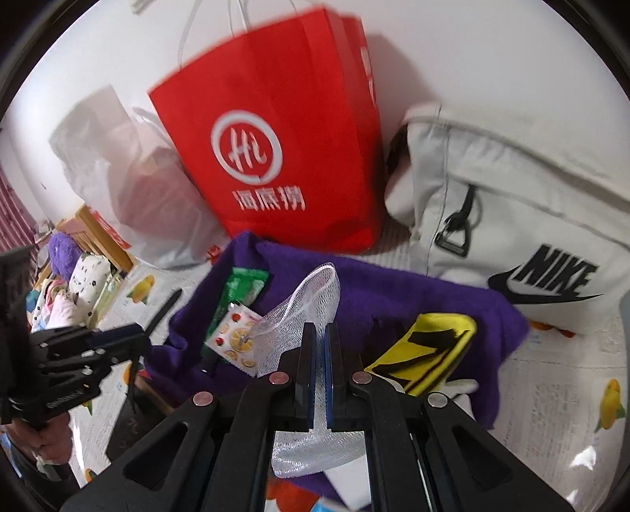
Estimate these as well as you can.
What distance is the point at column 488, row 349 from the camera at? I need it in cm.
Its depth is about 16.4 centimeters.

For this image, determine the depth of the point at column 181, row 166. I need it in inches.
Roughly 13.3 inches.

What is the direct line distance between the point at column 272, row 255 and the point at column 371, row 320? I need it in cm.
It's about 13.9 centimeters.

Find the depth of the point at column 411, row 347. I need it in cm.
I'd say 19.2 centimeters.

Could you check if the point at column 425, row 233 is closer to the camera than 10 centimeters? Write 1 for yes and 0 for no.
0

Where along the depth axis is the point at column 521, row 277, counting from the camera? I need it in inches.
It's about 6.1 inches away.

